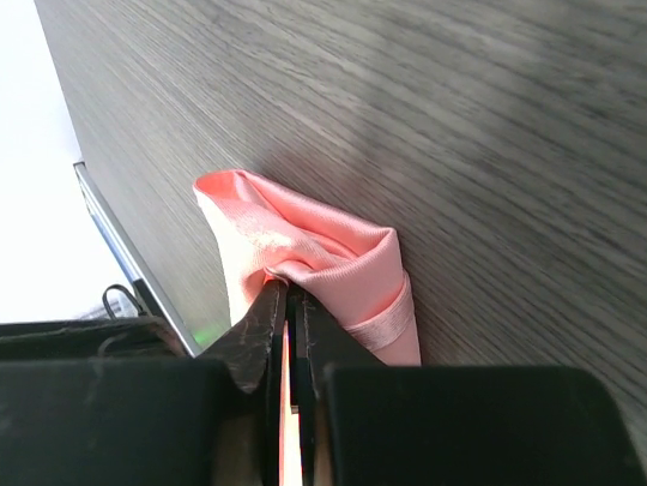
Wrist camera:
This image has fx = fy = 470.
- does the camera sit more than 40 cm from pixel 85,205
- yep
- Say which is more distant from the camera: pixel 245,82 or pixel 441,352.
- Between pixel 245,82 and pixel 441,352, the greater distance from the camera belongs to pixel 245,82.
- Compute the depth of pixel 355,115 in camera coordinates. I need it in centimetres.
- The estimated depth of pixel 355,115 from the camera is 11.2 cm.
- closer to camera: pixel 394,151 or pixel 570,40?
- Checking pixel 394,151 against pixel 570,40, the one with less depth is pixel 570,40.
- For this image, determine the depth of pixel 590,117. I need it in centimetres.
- The distance between the lens and pixel 590,117 is 7.0 cm.
